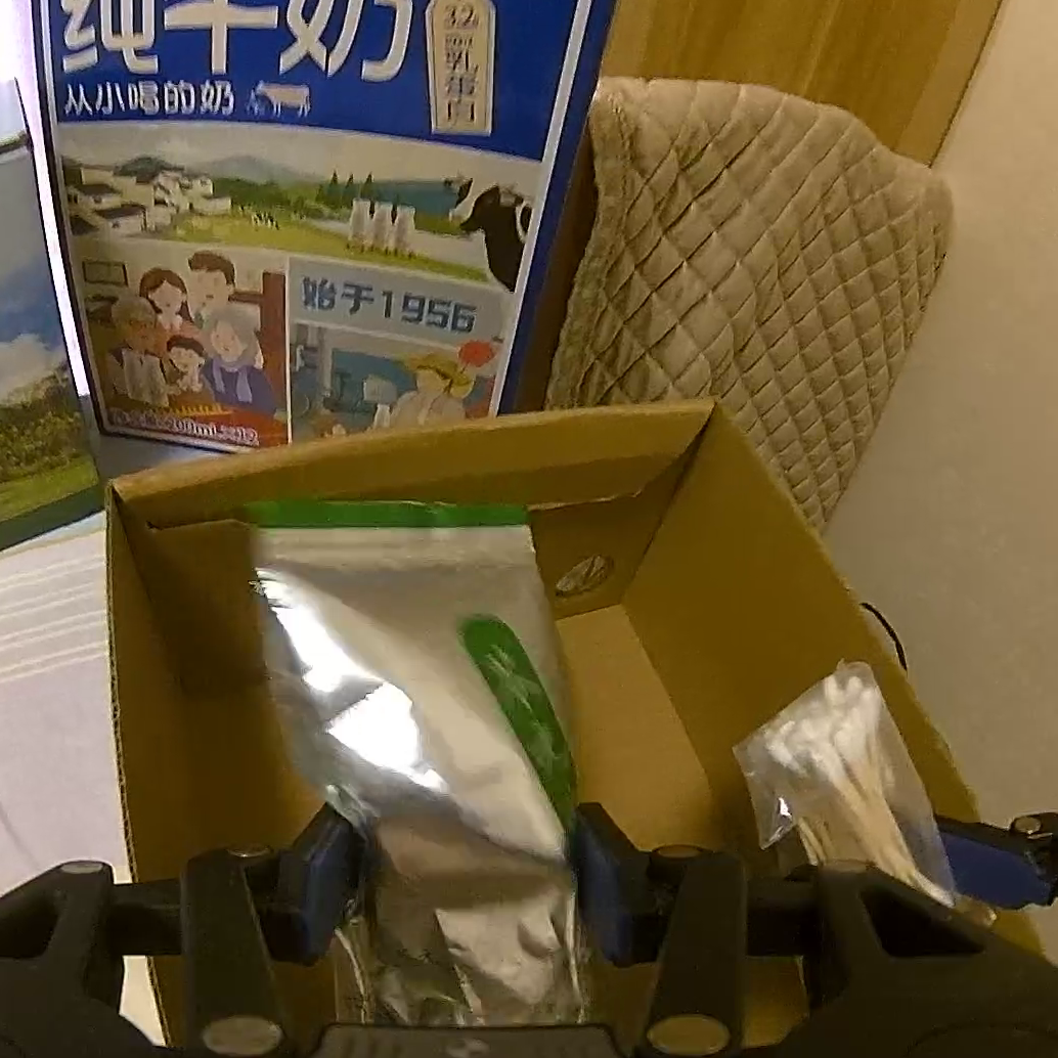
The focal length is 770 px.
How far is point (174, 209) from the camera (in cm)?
27.3
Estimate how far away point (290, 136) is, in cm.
24.4
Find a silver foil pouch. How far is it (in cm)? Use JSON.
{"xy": [406, 621], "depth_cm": 14.0}
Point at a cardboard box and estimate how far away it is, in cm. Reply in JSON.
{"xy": [696, 598], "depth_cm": 30.8}
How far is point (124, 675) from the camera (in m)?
0.179
